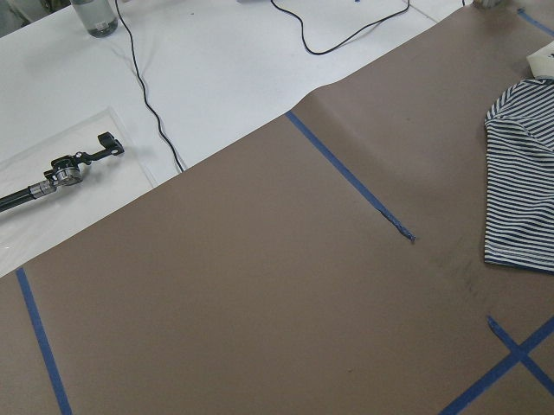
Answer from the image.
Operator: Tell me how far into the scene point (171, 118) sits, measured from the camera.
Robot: Somewhere near 74 cm.
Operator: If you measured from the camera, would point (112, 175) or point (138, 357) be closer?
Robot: Point (138, 357).
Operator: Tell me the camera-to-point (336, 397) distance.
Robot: Approximately 39 cm.
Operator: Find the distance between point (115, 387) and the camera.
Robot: Maybe 42 cm.
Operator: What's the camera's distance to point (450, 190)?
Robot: Close to 49 cm.
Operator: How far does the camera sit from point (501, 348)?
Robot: I'd estimate 39 cm.
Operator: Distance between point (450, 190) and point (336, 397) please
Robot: Close to 27 cm.
